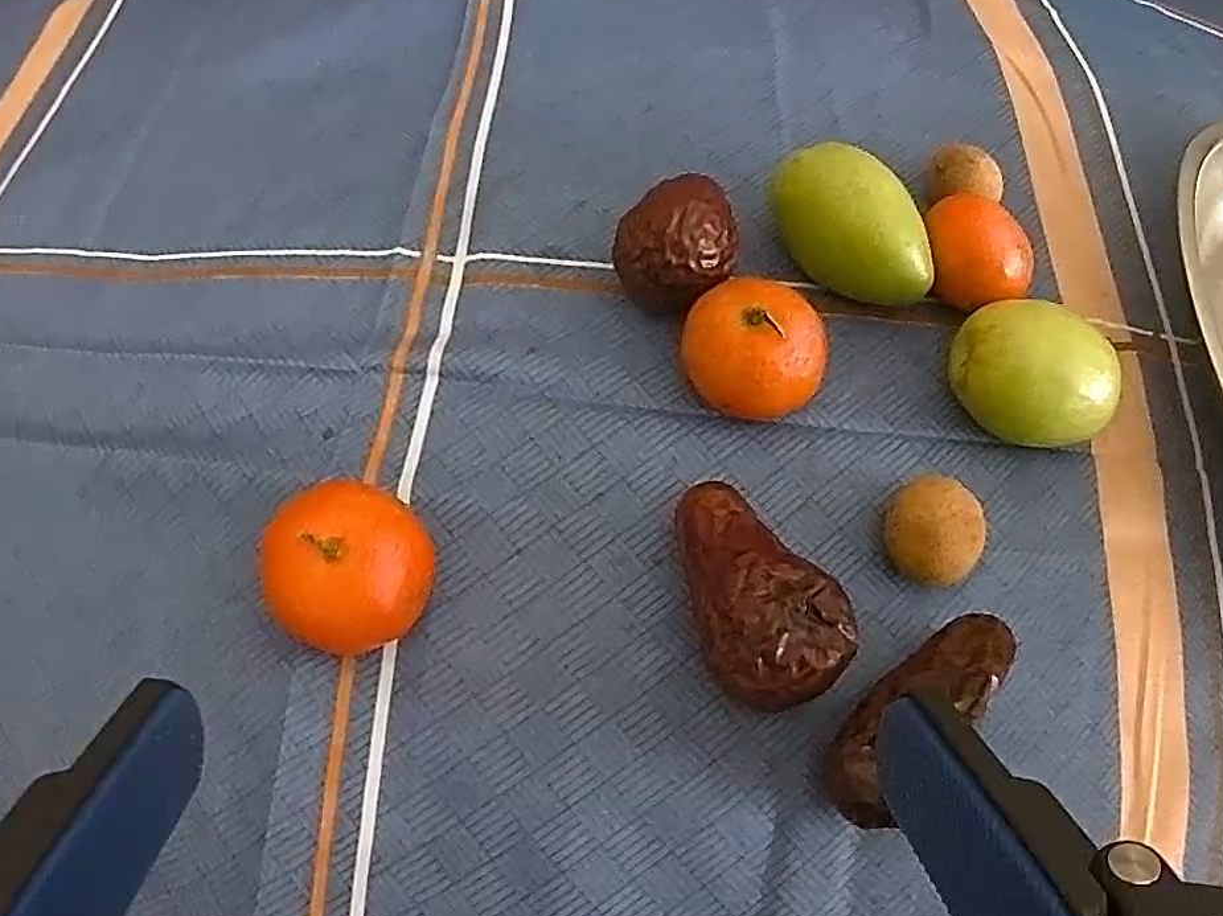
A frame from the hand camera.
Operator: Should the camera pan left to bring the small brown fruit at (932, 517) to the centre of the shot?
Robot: no
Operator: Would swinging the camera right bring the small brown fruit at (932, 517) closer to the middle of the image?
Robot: yes
